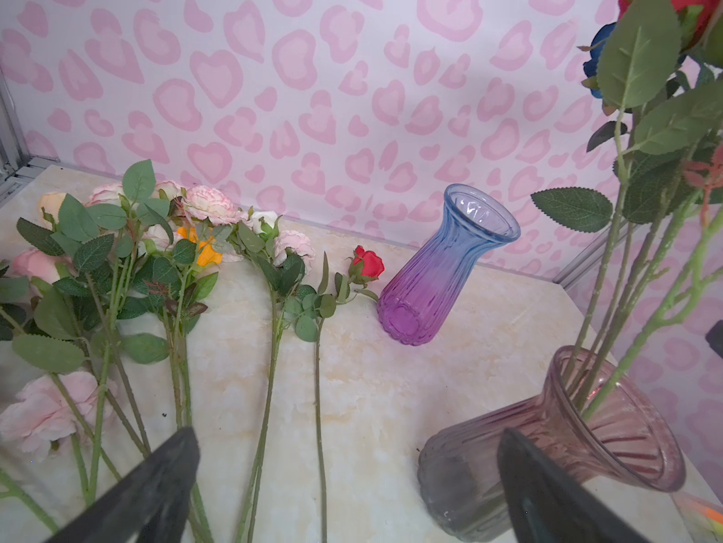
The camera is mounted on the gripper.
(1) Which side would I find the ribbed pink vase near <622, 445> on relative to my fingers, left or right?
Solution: right
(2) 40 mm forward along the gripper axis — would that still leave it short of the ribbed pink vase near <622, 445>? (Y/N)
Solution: Y
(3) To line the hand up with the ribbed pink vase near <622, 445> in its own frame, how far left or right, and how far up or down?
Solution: right 218 mm; down 131 mm
